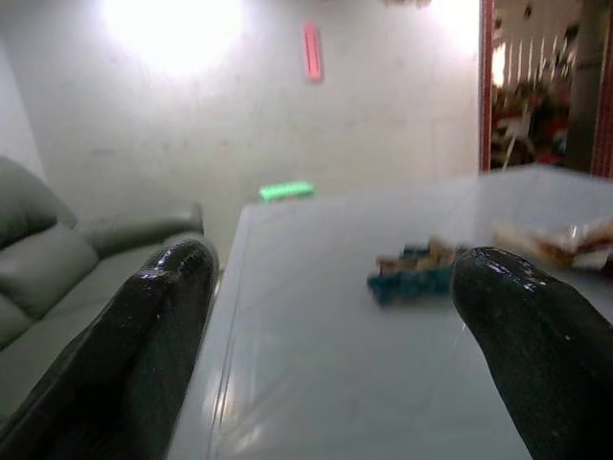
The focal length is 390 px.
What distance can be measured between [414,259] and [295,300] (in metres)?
0.139

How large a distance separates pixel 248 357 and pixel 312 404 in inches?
3.22

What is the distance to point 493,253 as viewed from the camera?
0.089 m

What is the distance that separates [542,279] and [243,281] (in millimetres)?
436

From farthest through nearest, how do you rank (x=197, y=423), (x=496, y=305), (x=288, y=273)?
1. (x=288, y=273)
2. (x=197, y=423)
3. (x=496, y=305)

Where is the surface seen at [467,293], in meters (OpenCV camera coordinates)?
(0.038, 0.015, 0.093)

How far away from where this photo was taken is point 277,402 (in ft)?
0.874

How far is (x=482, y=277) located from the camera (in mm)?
88

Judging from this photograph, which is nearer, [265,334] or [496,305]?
[496,305]

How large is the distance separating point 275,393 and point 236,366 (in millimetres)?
50

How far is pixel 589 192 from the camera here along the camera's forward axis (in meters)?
0.783

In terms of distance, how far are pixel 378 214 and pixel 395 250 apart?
0.249 meters

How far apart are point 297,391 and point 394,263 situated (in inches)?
7.95

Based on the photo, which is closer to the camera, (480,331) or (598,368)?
(598,368)

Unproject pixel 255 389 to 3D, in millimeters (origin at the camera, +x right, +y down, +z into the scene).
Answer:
(-39, 116, 284)

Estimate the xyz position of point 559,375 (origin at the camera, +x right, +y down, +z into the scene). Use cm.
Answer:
(4.4, 2.5, 6.8)

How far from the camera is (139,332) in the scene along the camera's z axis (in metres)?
0.064

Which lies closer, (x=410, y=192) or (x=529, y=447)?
(x=529, y=447)

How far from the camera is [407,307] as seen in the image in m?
0.363

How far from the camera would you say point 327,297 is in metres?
0.412

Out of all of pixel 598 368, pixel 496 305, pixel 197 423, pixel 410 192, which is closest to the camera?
pixel 598 368

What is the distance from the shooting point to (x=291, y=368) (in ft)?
0.998

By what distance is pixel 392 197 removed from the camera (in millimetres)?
856
